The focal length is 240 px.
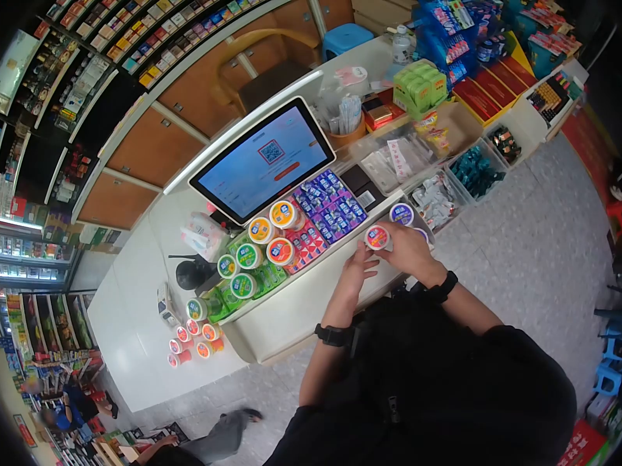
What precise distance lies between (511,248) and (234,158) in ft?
5.720

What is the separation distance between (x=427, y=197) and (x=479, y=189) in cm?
19.6

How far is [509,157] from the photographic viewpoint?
0.676 m

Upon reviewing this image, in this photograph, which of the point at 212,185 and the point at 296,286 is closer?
the point at 212,185

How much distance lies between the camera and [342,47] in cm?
117.0

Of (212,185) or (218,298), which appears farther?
(218,298)

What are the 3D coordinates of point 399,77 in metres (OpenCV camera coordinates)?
(0.204, -0.369, 0.449)

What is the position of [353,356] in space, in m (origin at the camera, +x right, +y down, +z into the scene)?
(0.076, 0.228, 0.396)

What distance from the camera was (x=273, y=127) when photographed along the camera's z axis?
380 mm

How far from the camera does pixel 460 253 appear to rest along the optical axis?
1.300 m

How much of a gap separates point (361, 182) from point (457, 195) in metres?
0.348

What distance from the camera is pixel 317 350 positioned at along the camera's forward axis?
0.402m

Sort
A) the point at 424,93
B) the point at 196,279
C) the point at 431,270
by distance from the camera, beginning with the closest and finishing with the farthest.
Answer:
the point at 431,270, the point at 424,93, the point at 196,279

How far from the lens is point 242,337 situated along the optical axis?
0.643 meters

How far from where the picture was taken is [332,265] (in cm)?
58.7

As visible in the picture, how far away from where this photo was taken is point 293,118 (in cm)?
38.2

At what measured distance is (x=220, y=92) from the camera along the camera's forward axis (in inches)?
48.10

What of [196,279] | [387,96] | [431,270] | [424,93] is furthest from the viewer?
[196,279]

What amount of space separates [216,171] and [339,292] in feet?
1.015

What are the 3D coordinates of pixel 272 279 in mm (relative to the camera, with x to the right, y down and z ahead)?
(-91, 112, 557)

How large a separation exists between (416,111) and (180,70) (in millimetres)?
1357

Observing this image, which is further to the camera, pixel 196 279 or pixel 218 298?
pixel 196 279

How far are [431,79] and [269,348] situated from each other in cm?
82.8
